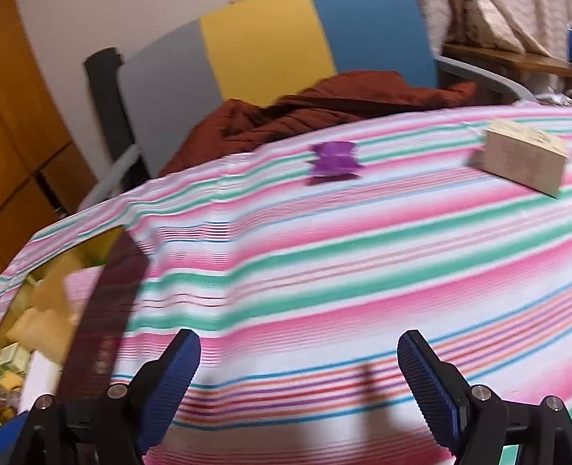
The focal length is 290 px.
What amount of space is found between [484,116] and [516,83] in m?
0.384

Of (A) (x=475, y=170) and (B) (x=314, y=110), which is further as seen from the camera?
(B) (x=314, y=110)

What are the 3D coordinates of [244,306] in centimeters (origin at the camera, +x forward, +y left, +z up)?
(20.4, 3.1, -5.4)

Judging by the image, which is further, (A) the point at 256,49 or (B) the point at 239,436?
(A) the point at 256,49

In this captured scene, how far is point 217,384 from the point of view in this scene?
163mm

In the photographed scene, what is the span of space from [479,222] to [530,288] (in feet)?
0.249

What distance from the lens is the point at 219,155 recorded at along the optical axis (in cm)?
54.7

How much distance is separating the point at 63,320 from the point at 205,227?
0.175m

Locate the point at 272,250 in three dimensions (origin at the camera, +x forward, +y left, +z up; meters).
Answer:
(0.240, 0.012, -0.015)

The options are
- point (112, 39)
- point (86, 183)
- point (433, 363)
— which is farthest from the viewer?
point (86, 183)

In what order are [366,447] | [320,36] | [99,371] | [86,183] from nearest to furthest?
[366,447] → [99,371] → [320,36] → [86,183]

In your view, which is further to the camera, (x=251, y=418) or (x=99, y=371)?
(x=99, y=371)

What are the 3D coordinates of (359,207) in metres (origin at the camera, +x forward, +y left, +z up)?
(0.252, -0.065, 0.023)

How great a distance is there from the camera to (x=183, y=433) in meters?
0.137

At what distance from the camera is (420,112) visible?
400 mm

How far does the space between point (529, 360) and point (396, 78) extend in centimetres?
55.7

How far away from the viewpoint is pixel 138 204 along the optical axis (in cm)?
39.7

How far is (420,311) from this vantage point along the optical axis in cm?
15.8

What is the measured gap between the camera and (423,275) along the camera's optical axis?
0.178m

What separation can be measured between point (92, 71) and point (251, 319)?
1268 millimetres

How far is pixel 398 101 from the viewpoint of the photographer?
47.9 cm

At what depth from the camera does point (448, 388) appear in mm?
66

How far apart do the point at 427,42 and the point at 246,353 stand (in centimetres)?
106.7
